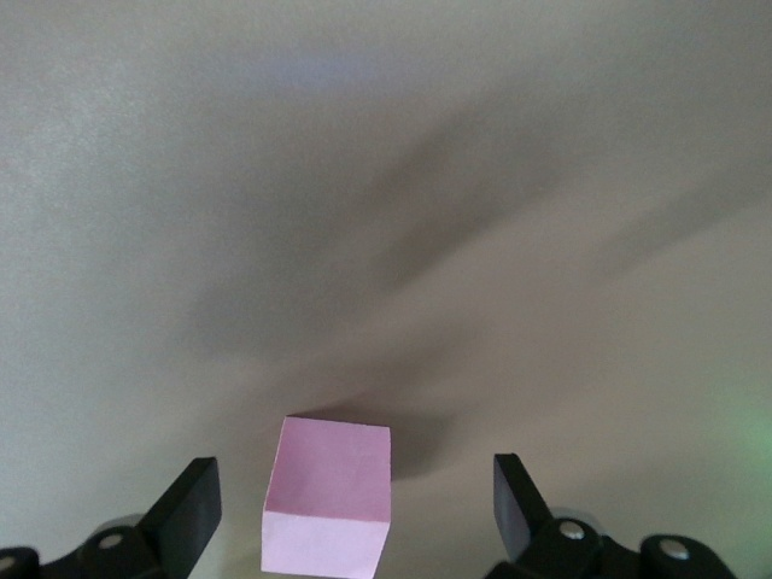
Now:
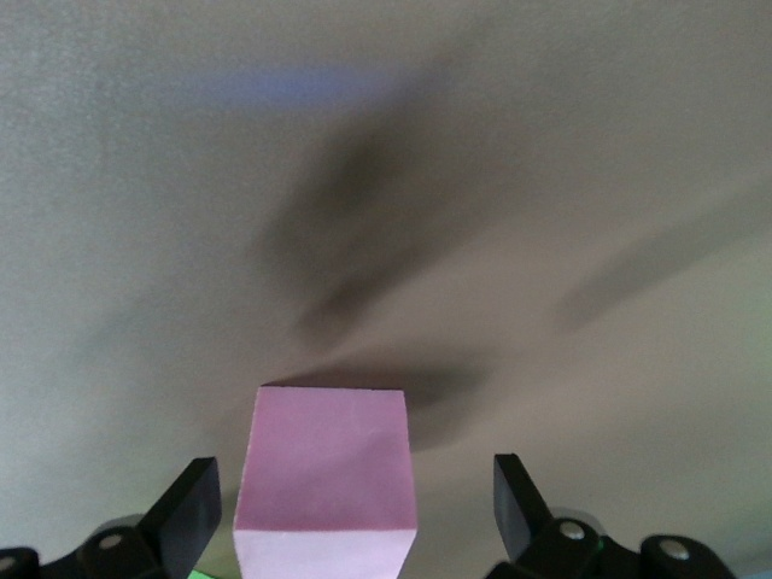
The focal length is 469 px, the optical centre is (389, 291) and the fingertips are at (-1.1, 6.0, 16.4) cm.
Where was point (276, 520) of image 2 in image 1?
[292, 507]
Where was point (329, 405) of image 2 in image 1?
[335, 433]
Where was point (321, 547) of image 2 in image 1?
[321, 532]
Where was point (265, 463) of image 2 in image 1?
[287, 469]
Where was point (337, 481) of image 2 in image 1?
[336, 485]
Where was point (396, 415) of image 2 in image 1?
[382, 444]
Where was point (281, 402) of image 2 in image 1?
[300, 429]
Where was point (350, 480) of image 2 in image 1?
[345, 485]
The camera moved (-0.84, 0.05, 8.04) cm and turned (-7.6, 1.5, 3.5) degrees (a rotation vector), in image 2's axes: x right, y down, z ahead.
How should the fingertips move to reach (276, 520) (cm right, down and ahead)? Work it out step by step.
Same point in image 1: (292, 507)
Lens distortion: small
With the camera's turn undone = (292, 507) rotated by (7.6, -1.5, -3.5) degrees = (295, 442)
Shift in y = 442 − 520 = -78 px
Pixels from centre = 442 − 291 = 151 px
Depth = (focal length × move down − pixels from centre × move ahead) / shift = (469 × 0.05 − 151 × 8.04) / (-78) = (23.45 − 1214.04) / (-78) = -1190.59 / (-78) = 15.3 cm
Right of the camera = (x − centre x) × depth / focal length = (276 − 389) × 15.3 / 469 = -3.7 cm
Down from the camera = (y − centre y) × depth / focal length = (520 − 291) × 15.3 / 469 = 7.5 cm
From the fingertips = (right, down, depth) − fingertips = (-3.7, 7.5, 15.3) − (-1.1, 6.0, 16.4) = (-2.6, 1.5, -1.1) cm
Between the fingers? maybe
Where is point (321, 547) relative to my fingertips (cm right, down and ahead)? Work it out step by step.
Same point in image 1: (321, 532)
Lens distortion: small
With the camera's turn undone = (321, 532) rotated by (7.6, -1.5, -3.5) degrees = (325, 462)
Shift in y = 462 − 547 = -85 px
Pixels from centre = 462 − 291 = 171 px
Depth = (focal length × move down − pixels from centre × move ahead) / shift = (469 × 0.05 − 171 × 8.04) / (-85) = (23.45 − 1374.84) / (-85) = -1351.39 / (-85) = 15.9 cm
Right of the camera = (x − centre x) × depth / focal length = (321 − 389) × 15.9 / 469 = -2.3 cm
Down from the camera = (y − centre y) × depth / focal length = (547 − 291) × 15.9 / 469 = 8.7 cm
From the fingertips = (right, down, depth) − fingertips = (-2.3, 8.7, 15.9) − (-1.1, 6.0, 16.4) = (-1.2, 2.7, -0.5) cm
Between the fingers? no
